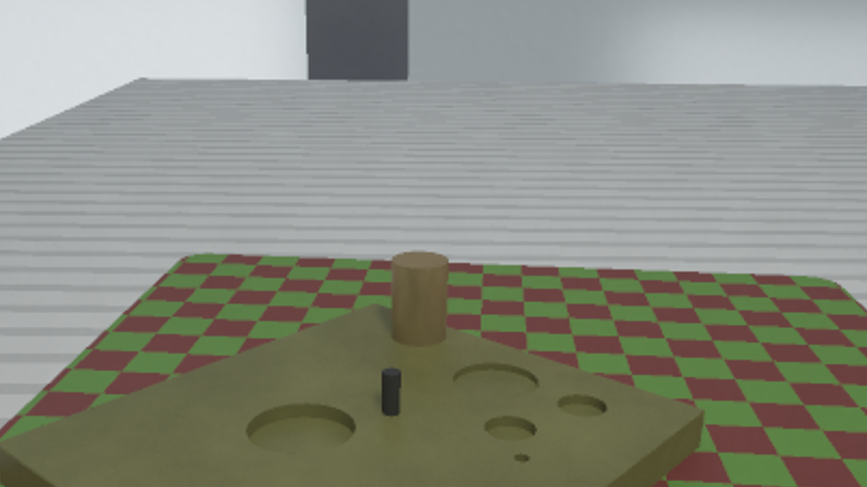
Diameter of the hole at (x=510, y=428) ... 2 centimeters
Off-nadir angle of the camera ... 74 degrees
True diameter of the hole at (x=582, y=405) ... 2 centimeters
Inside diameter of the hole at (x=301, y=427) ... 4 centimeters
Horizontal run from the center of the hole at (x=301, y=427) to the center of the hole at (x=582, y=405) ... 11 centimeters
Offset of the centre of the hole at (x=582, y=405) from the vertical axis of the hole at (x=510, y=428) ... 4 centimeters
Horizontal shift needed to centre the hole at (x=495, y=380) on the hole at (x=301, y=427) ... 9 centimeters
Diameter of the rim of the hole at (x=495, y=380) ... 3 centimeters
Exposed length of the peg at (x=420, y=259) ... 4 centimeters
